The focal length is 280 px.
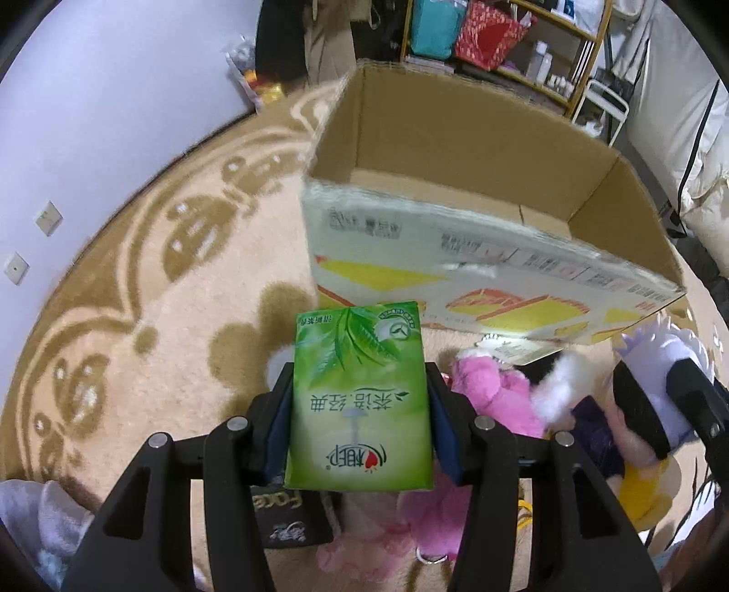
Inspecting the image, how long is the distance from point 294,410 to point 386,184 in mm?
204

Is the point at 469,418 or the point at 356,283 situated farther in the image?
the point at 356,283

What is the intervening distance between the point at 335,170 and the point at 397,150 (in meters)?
0.10

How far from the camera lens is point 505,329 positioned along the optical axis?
0.558ft

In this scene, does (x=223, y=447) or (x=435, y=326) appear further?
(x=435, y=326)

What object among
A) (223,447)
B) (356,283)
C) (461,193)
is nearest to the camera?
(223,447)

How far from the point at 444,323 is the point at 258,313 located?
0.402 ft

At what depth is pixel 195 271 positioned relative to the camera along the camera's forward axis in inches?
7.60

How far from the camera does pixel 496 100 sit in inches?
5.95

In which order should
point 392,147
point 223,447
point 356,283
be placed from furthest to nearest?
point 392,147 → point 356,283 → point 223,447

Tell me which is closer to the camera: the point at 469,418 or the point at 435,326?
the point at 469,418

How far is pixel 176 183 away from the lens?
251mm

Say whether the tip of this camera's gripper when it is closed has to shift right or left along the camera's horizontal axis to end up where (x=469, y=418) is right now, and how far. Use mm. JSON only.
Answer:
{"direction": "right", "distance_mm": 35}

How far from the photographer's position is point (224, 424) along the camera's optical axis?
75mm

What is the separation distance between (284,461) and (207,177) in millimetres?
295

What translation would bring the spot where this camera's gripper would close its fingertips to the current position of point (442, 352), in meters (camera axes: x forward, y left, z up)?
(0.048, -0.054, -0.002)

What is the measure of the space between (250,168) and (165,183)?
0.363 ft

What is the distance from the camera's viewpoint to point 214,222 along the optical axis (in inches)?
8.92

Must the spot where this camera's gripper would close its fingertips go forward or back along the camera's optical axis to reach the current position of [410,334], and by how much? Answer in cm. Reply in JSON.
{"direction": "back", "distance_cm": 2.5}

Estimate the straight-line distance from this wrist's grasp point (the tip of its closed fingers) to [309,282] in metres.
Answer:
0.09

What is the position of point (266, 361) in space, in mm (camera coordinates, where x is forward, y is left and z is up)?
(165, 58, -40)

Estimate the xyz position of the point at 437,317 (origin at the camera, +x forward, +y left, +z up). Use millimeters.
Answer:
(167, -47, -12)

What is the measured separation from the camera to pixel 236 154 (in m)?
0.28

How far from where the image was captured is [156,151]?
73.5 centimetres

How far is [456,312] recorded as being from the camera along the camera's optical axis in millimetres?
157

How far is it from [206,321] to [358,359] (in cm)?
12.8

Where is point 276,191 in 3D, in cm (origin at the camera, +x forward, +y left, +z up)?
(23.7, 7.7, 9.7)
